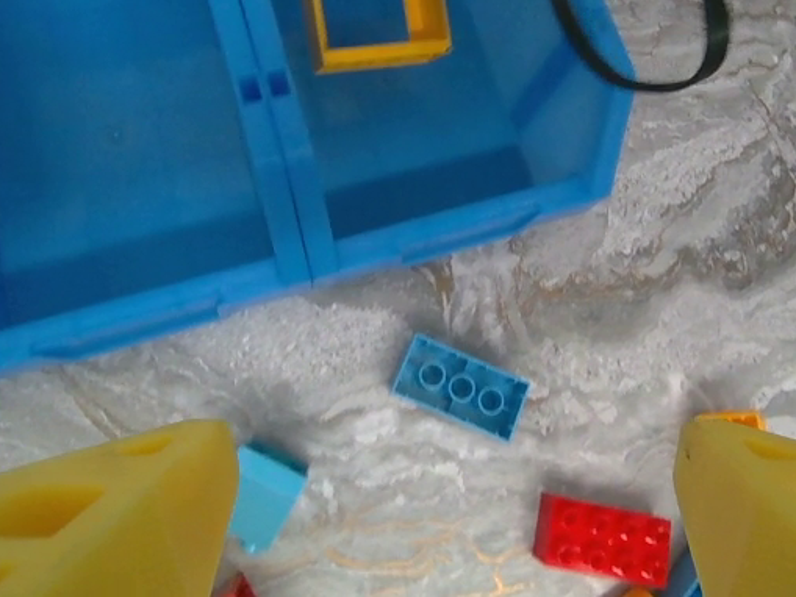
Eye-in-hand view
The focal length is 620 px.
The z-distance from the camera to the light blue brick located at (462, 386) is 0.31 meters.
The horizontal and vertical correction to target the red brick located at (602, 536) is 0.07 meters to the right and 0.20 meters down.
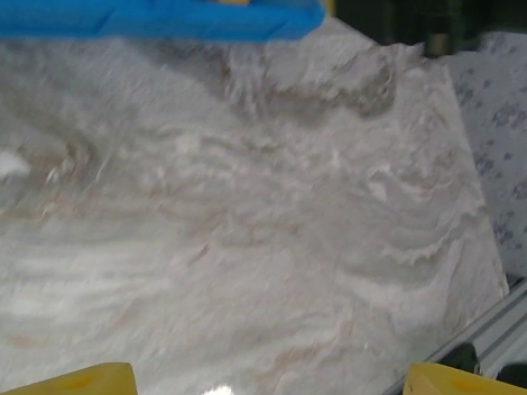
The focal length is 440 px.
The z-distance from the camera to the bin located at (125, 19) is 0.29 meters.
The horizontal and vertical correction to target the bin located at (125, 19) is 0.10 meters to the left and 0.07 meters up.
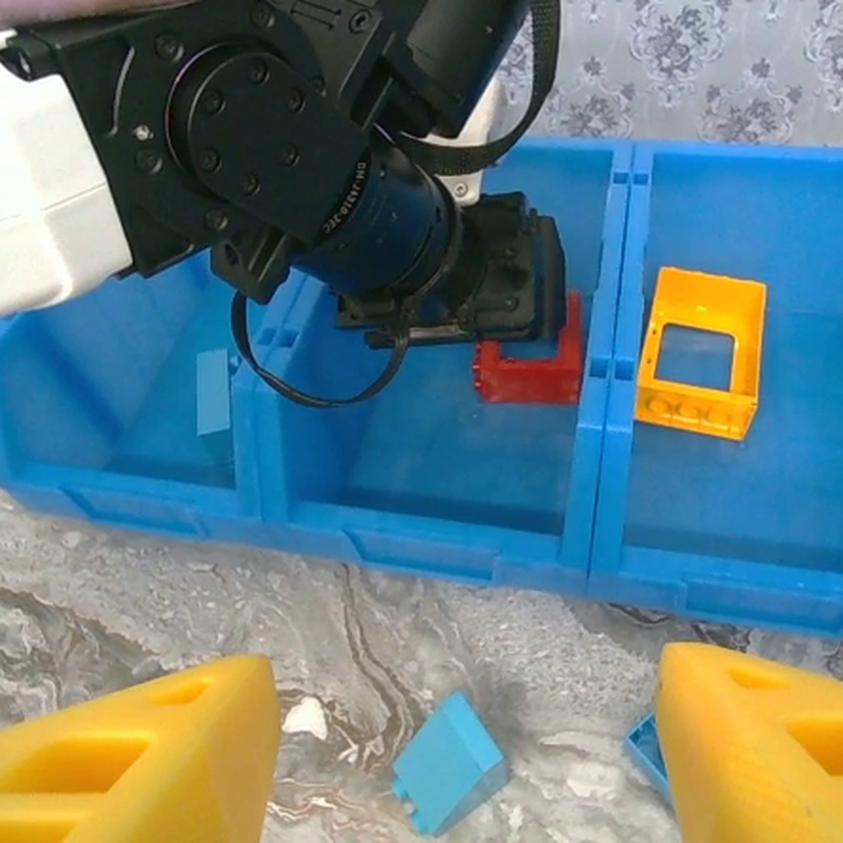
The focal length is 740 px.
The z-distance from the camera to the blue bin located at (419, 538) is 0.34 meters.
The horizontal and vertical correction to target the light blue brick located at (451, 762) is 0.00 meters to the left and 0.18 meters down.
